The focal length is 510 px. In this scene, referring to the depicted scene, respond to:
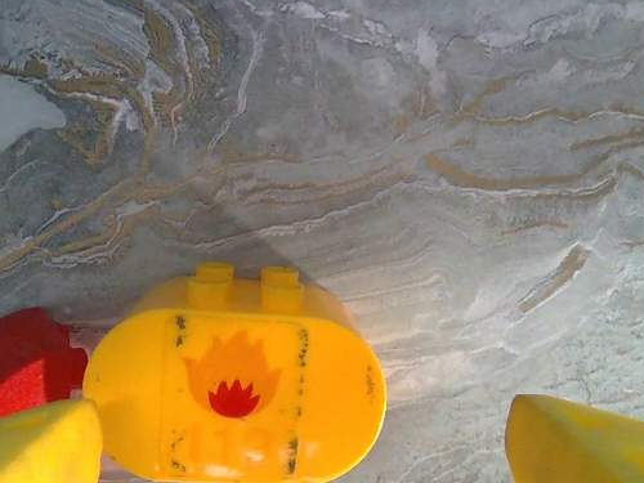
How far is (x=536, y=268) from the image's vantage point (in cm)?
14.2

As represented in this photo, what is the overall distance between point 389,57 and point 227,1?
43mm

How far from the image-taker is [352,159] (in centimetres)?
13.1

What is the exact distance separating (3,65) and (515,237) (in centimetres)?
13.9

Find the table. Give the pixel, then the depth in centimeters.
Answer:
[417,120], 13.2 centimeters

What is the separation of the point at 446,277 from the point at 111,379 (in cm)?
8.7

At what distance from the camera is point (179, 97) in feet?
0.407

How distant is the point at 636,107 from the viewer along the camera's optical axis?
0.453 feet

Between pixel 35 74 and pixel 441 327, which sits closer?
pixel 35 74

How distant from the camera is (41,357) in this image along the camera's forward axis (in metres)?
0.108

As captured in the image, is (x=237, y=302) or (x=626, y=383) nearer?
(x=237, y=302)

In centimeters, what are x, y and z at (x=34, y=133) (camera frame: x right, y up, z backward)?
(-7.2, 2.7, -12.1)

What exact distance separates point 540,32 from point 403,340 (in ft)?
0.290

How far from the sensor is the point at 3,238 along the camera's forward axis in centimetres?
12.4

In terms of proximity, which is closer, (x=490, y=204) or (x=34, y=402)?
(x=34, y=402)

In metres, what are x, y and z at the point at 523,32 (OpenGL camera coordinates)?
(0.052, 0.054, -0.132)

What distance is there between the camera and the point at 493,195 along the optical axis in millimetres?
137

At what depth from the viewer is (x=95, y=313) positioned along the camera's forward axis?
0.425 feet

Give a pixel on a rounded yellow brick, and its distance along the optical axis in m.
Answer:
(235,390), 0.104 m
